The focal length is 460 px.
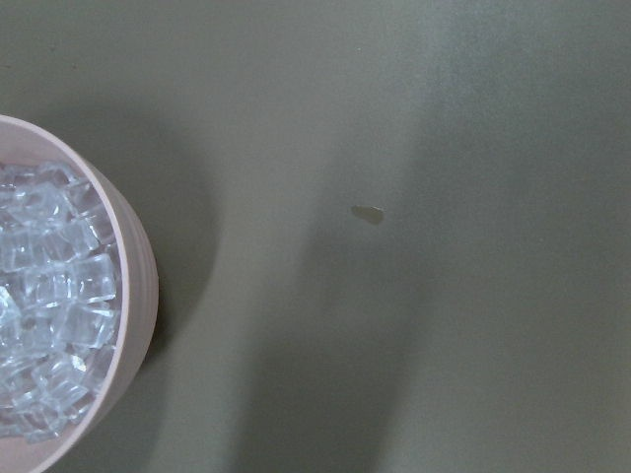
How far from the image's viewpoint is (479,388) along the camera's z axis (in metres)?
0.282

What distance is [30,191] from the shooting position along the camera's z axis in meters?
0.279

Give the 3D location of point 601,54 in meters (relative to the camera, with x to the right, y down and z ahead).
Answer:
(0.182, -0.116, 0.290)

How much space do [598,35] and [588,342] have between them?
0.639ft

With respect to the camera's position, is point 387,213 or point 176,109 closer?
point 387,213

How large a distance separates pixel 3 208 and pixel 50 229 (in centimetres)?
3.3

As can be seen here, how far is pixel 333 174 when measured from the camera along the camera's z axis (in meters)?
0.311

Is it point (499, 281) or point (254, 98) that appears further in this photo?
point (254, 98)

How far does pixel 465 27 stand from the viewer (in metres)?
0.307

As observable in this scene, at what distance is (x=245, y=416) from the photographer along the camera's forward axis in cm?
30.4

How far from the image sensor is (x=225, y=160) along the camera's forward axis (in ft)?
1.068

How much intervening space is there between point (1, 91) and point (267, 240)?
254mm

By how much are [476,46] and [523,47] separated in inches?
1.15

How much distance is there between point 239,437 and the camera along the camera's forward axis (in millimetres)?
303

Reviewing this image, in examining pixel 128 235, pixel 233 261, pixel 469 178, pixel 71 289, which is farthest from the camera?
pixel 233 261

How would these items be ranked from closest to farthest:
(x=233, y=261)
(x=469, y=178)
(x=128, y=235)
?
(x=128, y=235) → (x=469, y=178) → (x=233, y=261)

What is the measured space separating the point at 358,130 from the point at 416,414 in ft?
0.620

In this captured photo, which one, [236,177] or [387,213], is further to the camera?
[236,177]

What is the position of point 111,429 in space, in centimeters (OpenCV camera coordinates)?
(-14.3, 13.6, 31.9)

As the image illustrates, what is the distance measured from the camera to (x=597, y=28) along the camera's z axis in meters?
0.292

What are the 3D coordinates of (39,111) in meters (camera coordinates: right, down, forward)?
(-0.216, -0.096, 0.356)

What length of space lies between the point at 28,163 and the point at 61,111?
0.081 metres

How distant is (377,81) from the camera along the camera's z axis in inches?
12.32
